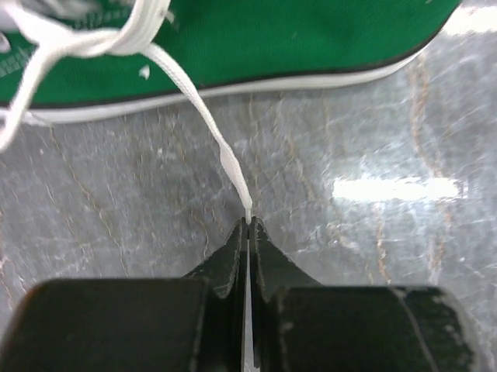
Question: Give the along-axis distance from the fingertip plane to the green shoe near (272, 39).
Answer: Approximately 2.1 cm

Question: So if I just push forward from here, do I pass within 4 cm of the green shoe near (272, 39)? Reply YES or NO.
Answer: NO

